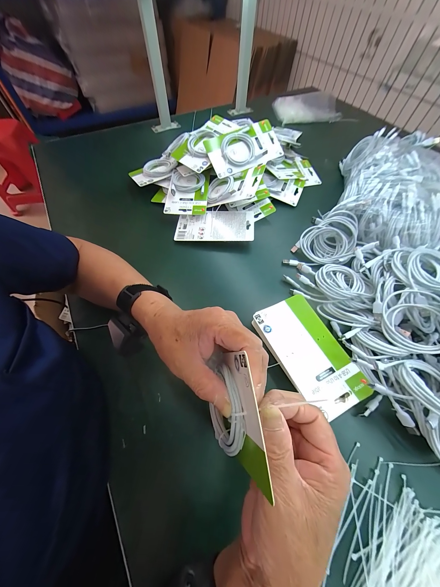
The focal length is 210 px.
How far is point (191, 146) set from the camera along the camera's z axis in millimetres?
518

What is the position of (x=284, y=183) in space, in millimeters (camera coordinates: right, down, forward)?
(171, -291, 547)

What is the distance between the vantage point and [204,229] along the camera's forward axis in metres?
0.488

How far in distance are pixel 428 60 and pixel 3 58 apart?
2.387 m

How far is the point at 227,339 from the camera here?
0.180 meters

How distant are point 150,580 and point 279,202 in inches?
26.58

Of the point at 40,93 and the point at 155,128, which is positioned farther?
the point at 40,93

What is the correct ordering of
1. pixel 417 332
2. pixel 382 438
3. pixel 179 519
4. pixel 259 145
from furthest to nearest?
pixel 259 145, pixel 417 332, pixel 382 438, pixel 179 519

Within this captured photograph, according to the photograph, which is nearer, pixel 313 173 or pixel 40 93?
pixel 313 173

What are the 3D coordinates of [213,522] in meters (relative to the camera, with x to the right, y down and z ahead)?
(-0.008, 0.273, 0.252)

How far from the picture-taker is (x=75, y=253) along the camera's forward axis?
1.024ft

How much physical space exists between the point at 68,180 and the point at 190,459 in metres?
0.869

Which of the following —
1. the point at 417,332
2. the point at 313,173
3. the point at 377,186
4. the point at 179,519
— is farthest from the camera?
the point at 313,173

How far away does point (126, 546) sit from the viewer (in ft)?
0.766

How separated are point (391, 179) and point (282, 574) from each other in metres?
0.572

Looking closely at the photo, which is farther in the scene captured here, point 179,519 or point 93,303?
point 93,303

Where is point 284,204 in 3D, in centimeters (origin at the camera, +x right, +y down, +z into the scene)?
(17.2, -23.7, 55.0)

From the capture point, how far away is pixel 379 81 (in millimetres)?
949

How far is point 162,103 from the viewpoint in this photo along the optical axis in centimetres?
76.9

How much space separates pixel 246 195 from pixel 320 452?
17.08 inches

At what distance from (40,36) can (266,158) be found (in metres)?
2.107

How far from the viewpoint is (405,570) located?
0.741 ft

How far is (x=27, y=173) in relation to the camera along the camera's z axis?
1257mm
